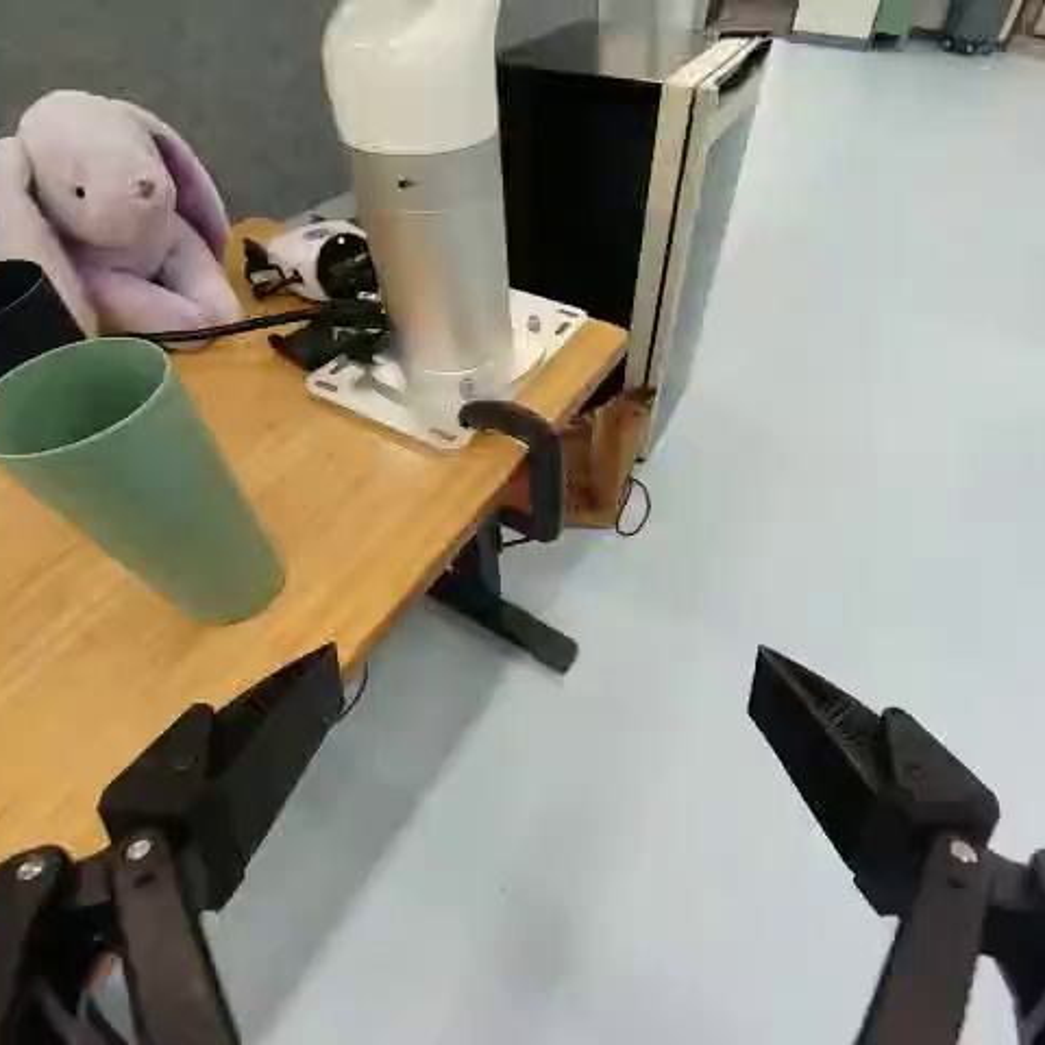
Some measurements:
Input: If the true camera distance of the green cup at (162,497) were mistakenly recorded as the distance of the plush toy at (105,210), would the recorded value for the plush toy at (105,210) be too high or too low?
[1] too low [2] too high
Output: 1
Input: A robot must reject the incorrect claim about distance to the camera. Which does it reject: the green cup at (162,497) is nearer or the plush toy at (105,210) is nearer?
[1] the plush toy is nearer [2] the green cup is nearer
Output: 1
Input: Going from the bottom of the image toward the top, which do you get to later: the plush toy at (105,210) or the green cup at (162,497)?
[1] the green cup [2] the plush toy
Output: 2
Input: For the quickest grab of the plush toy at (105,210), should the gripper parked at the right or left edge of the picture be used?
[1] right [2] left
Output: 2
